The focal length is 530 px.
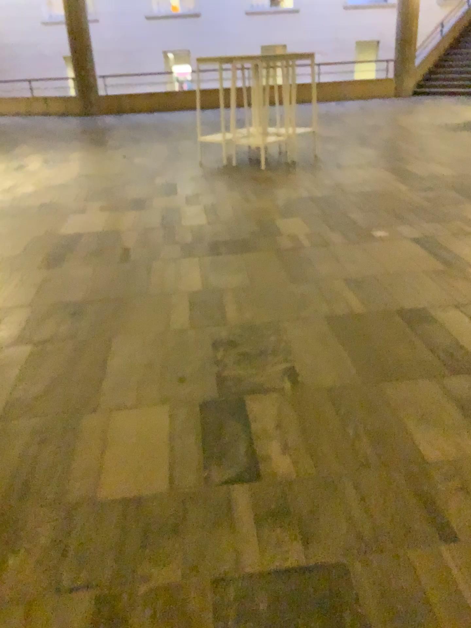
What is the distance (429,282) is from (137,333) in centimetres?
160

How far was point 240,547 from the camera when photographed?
1385mm

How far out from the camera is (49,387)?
2135 millimetres

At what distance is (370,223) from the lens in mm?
3939

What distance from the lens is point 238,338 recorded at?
2430 millimetres

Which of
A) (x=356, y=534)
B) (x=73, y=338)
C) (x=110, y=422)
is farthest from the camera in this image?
(x=73, y=338)

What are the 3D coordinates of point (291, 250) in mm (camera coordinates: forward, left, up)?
(3480, -380, 376)

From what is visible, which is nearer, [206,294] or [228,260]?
[206,294]

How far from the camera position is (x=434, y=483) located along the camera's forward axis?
1.56 metres

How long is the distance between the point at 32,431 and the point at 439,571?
1.37 meters

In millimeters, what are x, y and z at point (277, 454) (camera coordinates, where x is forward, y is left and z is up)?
(1708, -139, -476)

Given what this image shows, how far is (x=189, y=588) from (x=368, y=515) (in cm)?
53

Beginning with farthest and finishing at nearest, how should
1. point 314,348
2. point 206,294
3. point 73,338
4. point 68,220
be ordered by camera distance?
point 68,220 → point 206,294 → point 73,338 → point 314,348

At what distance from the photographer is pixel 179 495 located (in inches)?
61.5

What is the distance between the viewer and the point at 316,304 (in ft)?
8.90

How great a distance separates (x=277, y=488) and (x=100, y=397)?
83 cm

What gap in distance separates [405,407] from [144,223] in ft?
9.46

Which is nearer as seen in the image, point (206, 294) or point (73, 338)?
point (73, 338)

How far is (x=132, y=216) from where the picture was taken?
4441 mm

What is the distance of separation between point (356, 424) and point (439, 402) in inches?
13.4

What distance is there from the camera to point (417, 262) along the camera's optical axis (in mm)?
3174

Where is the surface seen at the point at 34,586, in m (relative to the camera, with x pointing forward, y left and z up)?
(1.31, 0.50, -0.70)
